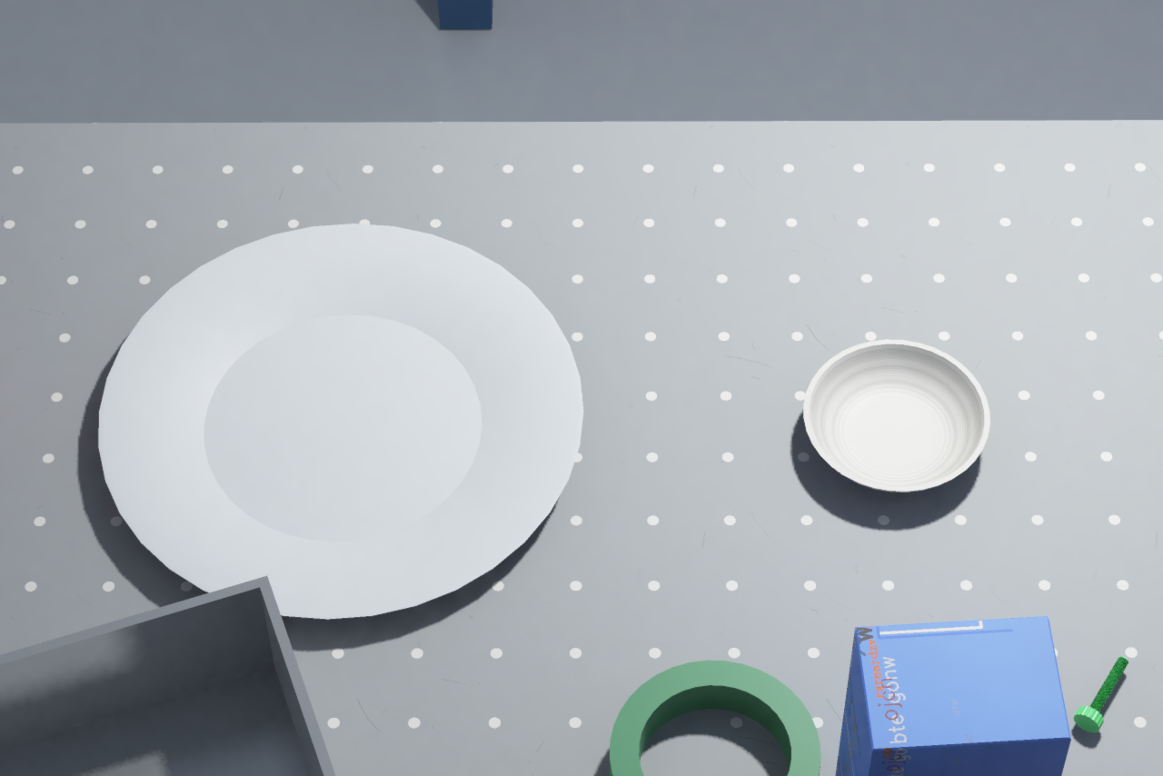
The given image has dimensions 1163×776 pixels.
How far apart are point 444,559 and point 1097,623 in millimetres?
343

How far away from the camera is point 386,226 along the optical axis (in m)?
1.637

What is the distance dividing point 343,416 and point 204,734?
8.14 inches

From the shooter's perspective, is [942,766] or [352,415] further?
[352,415]

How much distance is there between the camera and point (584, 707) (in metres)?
1.471

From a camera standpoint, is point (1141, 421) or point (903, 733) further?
point (1141, 421)

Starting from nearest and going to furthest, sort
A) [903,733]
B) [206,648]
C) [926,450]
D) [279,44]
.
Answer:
[903,733]
[206,648]
[926,450]
[279,44]

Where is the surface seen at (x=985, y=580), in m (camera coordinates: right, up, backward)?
(0.213, -0.101, -1.514)

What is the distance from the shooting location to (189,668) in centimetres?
145.6

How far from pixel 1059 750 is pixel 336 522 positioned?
428 mm

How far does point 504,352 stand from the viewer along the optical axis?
1591mm

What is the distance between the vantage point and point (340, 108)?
9.190 feet

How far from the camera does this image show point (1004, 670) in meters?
1.313

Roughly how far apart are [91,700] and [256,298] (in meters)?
0.274

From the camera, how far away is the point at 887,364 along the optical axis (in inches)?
62.30

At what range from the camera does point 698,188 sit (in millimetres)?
1674

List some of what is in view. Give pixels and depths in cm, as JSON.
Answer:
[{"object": "plate", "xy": [341, 419], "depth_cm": 157.3}, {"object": "bolt", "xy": [1092, 713], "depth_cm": 145.0}]

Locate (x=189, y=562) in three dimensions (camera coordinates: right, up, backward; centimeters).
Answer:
(-20.6, -9.2, -150.6)
